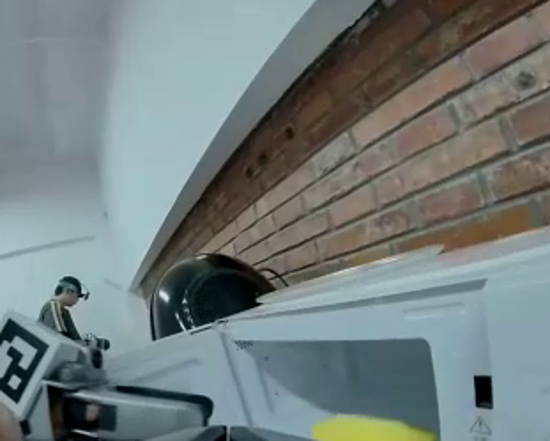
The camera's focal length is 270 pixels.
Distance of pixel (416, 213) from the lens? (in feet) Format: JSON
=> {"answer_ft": 1.4}
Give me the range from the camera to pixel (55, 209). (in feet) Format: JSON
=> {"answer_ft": 7.6}
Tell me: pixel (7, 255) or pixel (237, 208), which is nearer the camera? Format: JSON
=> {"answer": "pixel (237, 208)"}
